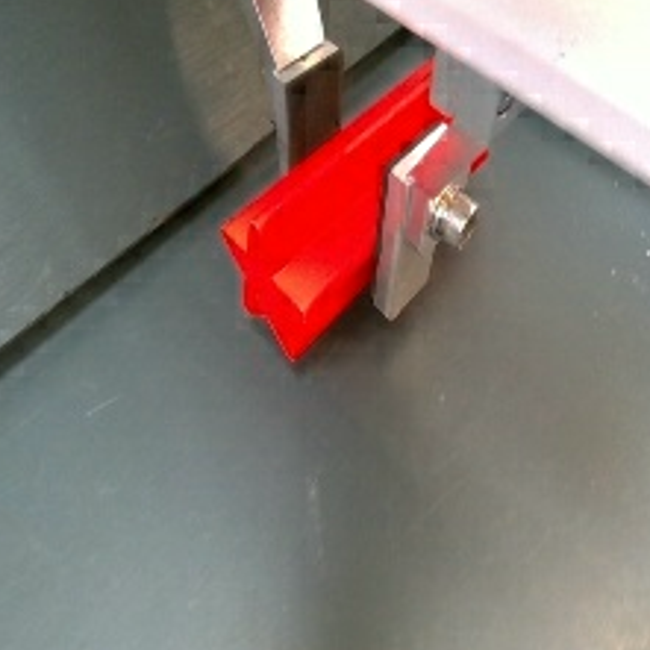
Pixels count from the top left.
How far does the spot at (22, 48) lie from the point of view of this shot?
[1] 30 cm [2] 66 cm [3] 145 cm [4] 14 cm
4

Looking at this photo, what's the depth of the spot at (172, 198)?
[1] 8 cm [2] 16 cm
2

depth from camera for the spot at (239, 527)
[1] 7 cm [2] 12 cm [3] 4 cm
2

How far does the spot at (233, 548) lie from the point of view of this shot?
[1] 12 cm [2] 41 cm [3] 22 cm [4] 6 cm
1

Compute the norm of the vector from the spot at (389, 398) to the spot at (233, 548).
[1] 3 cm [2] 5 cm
2

